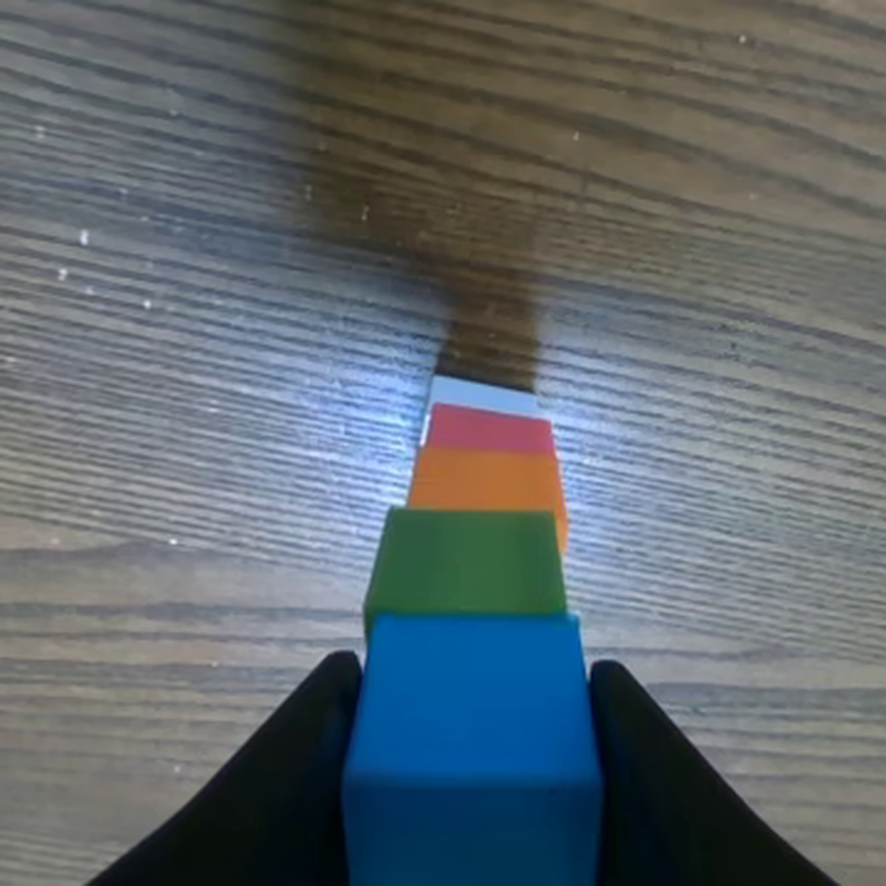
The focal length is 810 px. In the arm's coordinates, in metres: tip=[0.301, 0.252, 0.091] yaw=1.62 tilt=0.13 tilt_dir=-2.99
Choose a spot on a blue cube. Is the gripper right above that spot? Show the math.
Blue cube: pixel (468, 764)
Where the gripper would land: (471, 698)
Gap right in the image ≈ 0.000 m
Gap up in the image ≈ 0.007 m, after correcting for the viewing angle (in raw pixels, the point is below the landing spot)
Image right, in the arm's axes = (cos(yaw), sin(yaw)) = (cos(1.62), sin(1.62)) = (-0.049, 0.999)
Image up, in the arm's axes = (-sin(yaw), cos(yaw)) = (-0.999, -0.049)
Move = gap right * image right + gap up * image up = 0.000 * (-0.049, 0.999) + 0.007 * (-0.999, -0.049) = (-0.007, 0.000) m
Target = tip + move = (0.301, 0.252) + (-0.007, 0.000) = (0.294, 0.252) m
Length of the move = sqrt((-0.007)^2 + 0.000^2) = 0.007 m
Lined up (within 0.02 m)? 0.007 < 0.02, so yes
